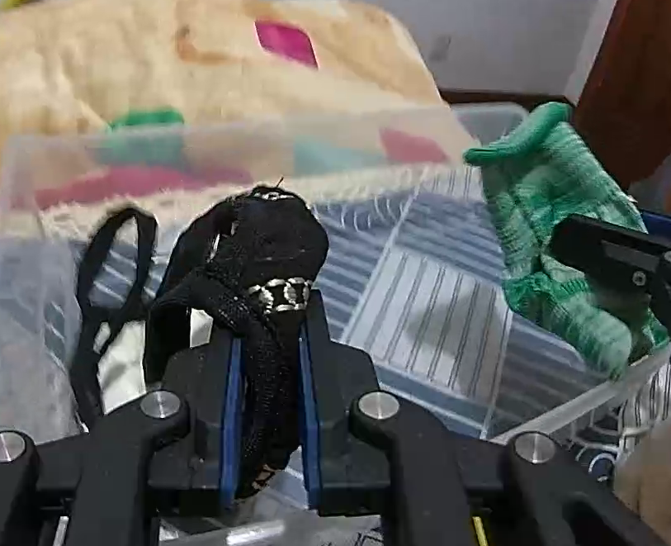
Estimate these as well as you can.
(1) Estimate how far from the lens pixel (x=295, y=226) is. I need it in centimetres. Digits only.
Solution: 12.4
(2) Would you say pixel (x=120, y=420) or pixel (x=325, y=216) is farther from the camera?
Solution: pixel (x=325, y=216)
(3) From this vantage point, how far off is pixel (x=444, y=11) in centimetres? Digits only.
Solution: 161.7
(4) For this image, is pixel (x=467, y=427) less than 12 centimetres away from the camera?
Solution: No
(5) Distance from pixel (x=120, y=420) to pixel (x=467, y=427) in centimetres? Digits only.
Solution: 16.1
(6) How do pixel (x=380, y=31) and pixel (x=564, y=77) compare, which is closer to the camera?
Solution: pixel (x=380, y=31)
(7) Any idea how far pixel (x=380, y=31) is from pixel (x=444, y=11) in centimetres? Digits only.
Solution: 107.8
